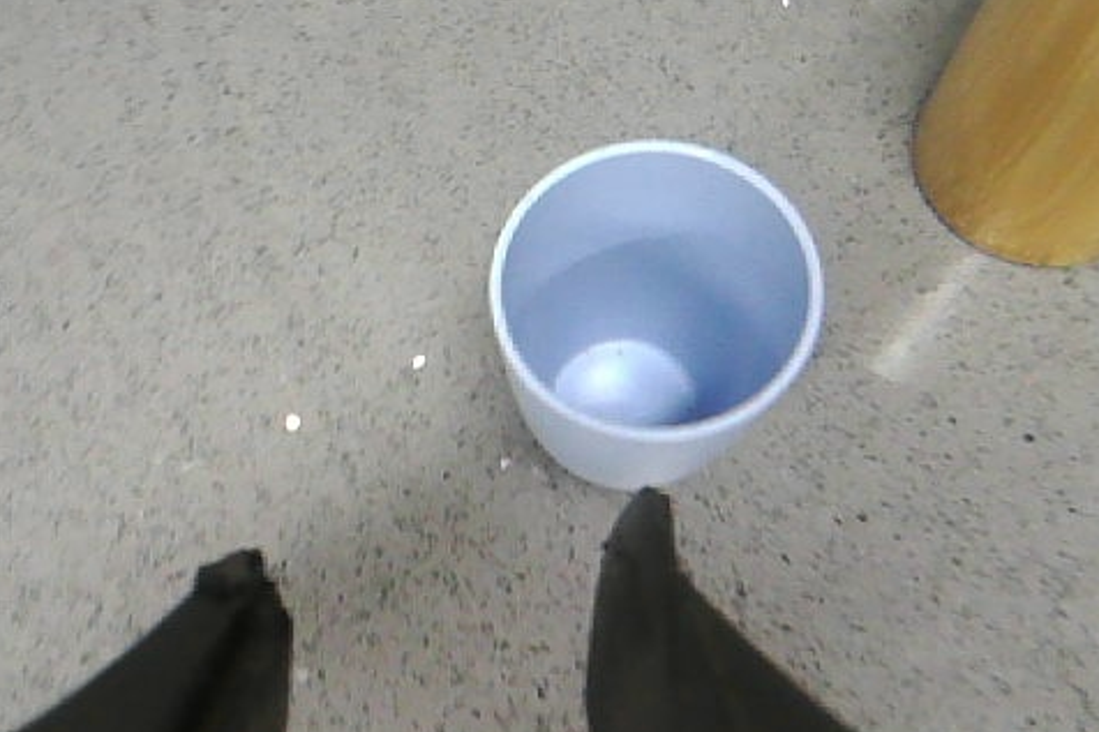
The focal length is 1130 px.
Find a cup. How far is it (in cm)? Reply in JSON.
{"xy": [654, 280], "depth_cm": 33.5}
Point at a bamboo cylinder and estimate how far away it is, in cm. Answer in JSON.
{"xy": [1053, 142], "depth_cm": 31.7}
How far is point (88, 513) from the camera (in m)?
0.372
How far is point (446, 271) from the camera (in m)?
0.391
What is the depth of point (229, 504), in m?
0.369
